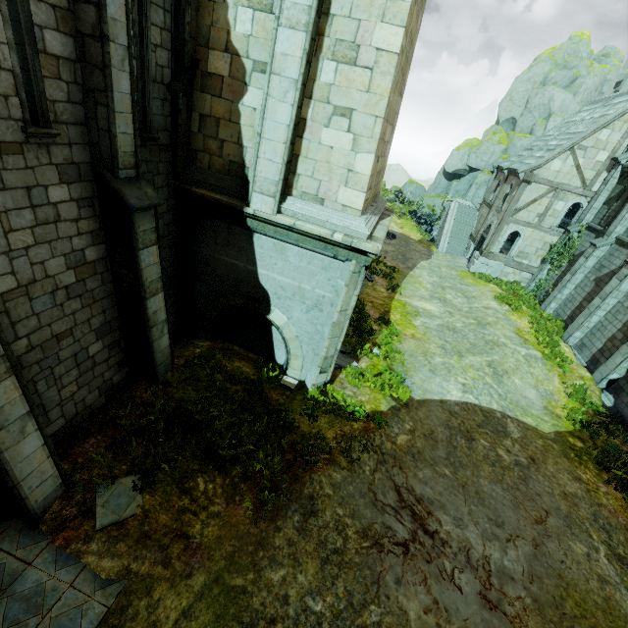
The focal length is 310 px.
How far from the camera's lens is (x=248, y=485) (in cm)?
701

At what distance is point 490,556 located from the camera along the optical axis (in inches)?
282

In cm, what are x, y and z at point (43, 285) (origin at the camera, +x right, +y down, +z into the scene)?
(-473, -51, 549)

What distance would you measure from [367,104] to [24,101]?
5742mm

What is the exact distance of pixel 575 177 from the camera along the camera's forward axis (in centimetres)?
2052

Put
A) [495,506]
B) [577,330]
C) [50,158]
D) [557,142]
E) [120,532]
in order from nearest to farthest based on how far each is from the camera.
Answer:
[50,158]
[120,532]
[495,506]
[577,330]
[557,142]

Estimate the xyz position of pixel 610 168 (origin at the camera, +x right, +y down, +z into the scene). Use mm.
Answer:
(18759, -9209, 19844)

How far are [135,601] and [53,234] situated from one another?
21.0 feet

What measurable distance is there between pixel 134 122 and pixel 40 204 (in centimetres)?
217

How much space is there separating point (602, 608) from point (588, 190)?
2309cm

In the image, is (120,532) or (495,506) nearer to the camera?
(120,532)

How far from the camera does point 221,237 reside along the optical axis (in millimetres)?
8430

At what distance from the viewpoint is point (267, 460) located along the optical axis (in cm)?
724

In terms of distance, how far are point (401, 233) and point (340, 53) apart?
85.9 feet

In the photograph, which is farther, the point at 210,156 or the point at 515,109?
the point at 515,109

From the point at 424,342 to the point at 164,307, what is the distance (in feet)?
34.1

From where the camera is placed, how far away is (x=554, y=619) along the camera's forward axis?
6.41m

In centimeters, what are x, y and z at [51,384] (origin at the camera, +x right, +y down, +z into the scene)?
(-515, 138, 616)

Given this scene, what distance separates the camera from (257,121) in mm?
7156

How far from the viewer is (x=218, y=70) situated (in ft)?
22.9

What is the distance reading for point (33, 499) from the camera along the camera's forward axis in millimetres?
5531

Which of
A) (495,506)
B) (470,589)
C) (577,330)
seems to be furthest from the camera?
(577,330)

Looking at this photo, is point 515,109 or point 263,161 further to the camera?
point 515,109
